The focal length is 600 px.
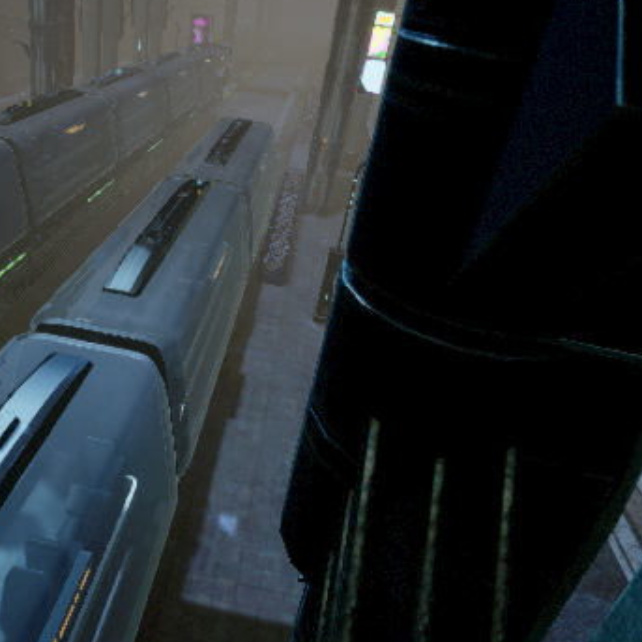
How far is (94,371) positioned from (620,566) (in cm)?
1162

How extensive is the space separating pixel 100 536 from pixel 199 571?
2.36m

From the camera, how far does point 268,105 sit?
5993 cm

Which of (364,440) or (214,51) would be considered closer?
(364,440)

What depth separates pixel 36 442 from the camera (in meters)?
5.79

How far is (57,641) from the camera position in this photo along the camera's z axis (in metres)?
4.83

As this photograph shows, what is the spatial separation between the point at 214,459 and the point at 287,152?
32639 mm

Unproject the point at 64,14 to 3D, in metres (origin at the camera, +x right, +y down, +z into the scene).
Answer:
(-12.16, -14.53, 26.55)

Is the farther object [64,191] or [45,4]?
[45,4]

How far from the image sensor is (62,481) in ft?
25.6

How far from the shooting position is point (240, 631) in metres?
10.0

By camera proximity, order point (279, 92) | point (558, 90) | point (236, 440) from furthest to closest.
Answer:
point (279, 92), point (236, 440), point (558, 90)

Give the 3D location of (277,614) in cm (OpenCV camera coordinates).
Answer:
(-82, 511, 1048)

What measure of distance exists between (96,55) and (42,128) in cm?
1768

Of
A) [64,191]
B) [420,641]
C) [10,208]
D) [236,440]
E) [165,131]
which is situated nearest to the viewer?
[420,641]

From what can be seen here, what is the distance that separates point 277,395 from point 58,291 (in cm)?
983

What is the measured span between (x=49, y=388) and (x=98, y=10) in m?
34.5

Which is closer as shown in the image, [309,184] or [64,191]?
[64,191]

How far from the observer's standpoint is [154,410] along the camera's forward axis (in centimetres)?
832

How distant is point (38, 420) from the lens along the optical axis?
19.3 feet

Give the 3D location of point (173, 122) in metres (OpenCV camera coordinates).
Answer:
(-8.60, -11.38, 33.25)

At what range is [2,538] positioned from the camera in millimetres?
6829

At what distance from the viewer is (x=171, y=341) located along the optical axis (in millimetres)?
10655
